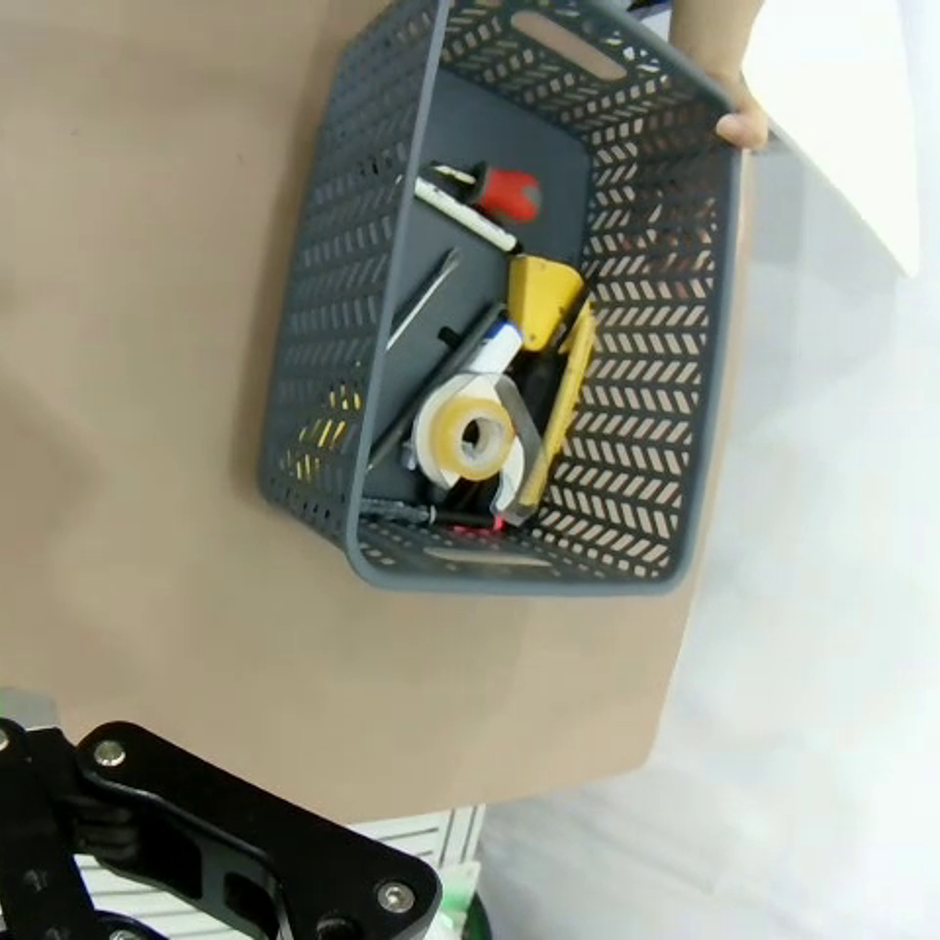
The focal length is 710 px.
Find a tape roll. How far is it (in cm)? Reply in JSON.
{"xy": [472, 429], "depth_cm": 38.7}
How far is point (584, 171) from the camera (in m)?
0.410
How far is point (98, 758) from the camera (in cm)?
9.3
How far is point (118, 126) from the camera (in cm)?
34.3
